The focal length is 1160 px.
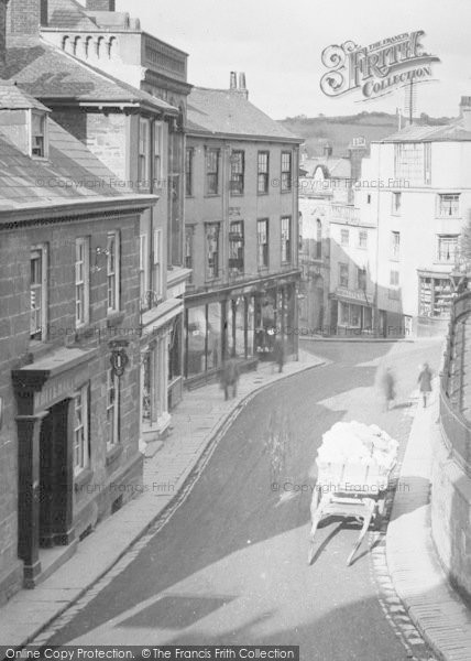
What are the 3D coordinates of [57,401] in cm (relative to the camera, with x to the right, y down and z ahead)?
(-324, 130, 2122)

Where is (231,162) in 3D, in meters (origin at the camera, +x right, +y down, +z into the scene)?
(-0.15, -6.64, 46.03)

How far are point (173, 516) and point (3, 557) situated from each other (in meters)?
6.77

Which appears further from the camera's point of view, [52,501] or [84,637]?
[52,501]

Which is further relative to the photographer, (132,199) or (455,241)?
(455,241)

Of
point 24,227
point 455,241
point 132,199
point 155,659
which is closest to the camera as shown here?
point 155,659

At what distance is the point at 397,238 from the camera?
62500 millimetres

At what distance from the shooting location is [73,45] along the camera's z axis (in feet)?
102

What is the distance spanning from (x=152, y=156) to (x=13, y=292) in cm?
1185

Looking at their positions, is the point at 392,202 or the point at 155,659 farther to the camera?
the point at 392,202

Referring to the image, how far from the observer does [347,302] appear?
6706 centimetres

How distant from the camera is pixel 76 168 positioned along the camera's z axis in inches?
965

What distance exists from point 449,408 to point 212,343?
23066mm

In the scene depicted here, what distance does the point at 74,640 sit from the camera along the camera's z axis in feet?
58.1

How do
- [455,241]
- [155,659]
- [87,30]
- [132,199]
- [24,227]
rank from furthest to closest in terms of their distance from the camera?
[455,241] > [87,30] > [132,199] > [24,227] > [155,659]

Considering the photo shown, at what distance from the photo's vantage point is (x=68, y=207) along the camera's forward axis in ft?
69.3

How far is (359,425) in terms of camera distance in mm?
24172

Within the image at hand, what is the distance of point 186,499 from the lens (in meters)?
26.9

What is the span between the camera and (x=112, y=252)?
1011 inches

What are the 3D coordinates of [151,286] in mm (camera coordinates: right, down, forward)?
(-2329, -1202, 32156)

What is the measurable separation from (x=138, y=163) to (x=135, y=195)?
9.95 feet

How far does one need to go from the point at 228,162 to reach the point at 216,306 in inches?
225

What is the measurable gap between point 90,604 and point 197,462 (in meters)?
11.2
